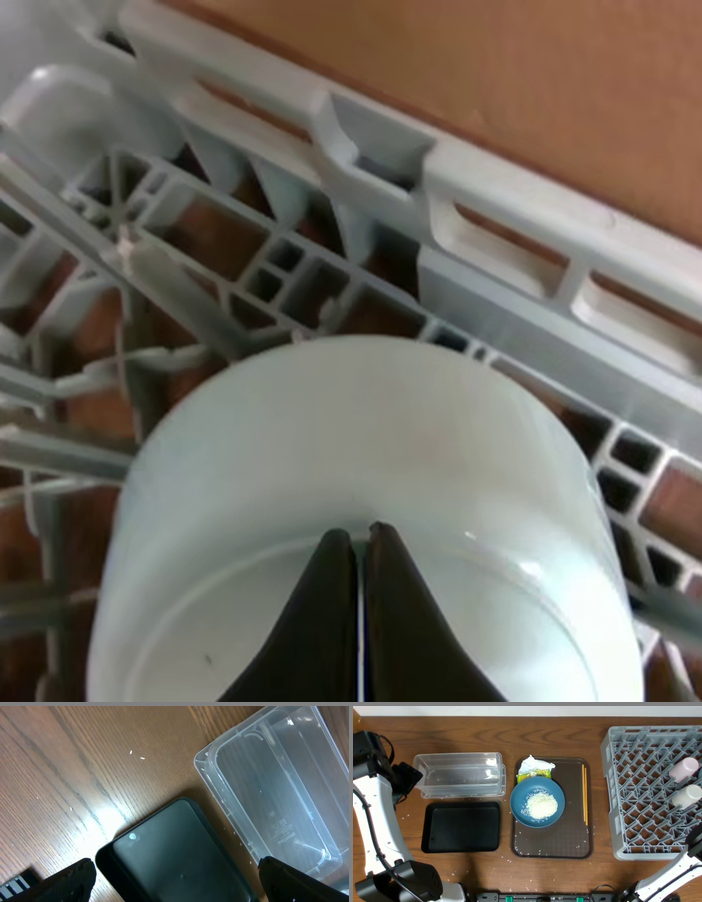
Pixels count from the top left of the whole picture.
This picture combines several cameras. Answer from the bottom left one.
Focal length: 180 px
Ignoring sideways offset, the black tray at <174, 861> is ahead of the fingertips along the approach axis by 7.0 inches.
